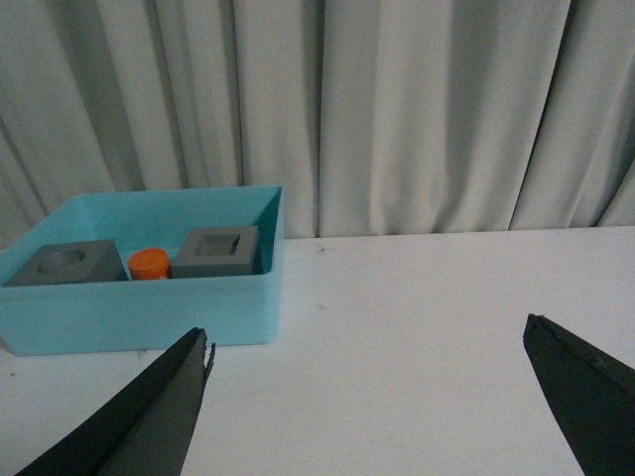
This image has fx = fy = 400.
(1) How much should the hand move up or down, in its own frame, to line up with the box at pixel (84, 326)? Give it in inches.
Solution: The gripper should go 8.6 inches down.
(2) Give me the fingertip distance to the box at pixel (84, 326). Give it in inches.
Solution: 16.4 inches, roughly.
